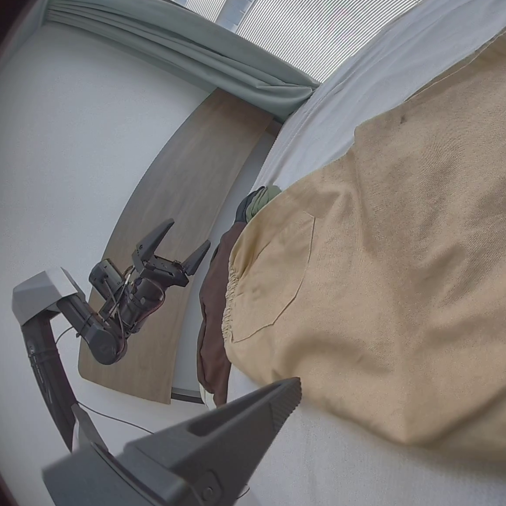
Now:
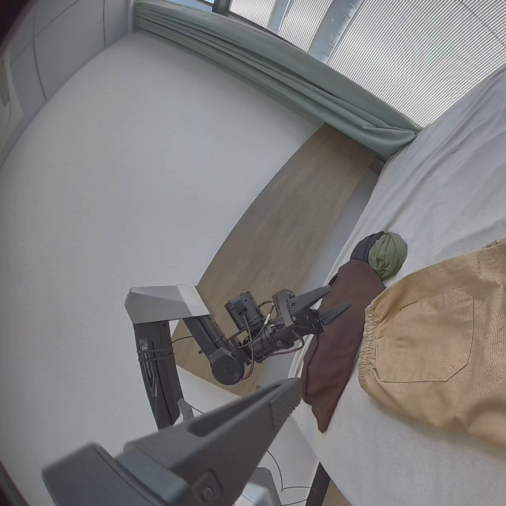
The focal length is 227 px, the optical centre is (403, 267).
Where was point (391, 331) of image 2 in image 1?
[248, 284]
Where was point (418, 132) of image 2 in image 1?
[316, 87]
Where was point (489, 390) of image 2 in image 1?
[302, 322]
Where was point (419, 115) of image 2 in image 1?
[321, 72]
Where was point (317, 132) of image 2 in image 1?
[208, 98]
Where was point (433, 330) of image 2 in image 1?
[279, 268]
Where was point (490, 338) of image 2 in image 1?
[317, 255]
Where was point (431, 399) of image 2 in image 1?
[262, 351]
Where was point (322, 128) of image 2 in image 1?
[213, 94]
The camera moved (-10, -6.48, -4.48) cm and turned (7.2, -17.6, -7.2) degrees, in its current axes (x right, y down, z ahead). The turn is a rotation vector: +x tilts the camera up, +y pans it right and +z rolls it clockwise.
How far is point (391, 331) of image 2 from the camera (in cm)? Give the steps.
Same point in image 1: (248, 284)
Lens distortion: too large to triangulate
Estimated depth ≈ 36.1 cm
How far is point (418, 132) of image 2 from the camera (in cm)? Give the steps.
Same point in image 1: (316, 87)
Lens distortion: too large to triangulate
Estimated depth ≈ 120.4 cm
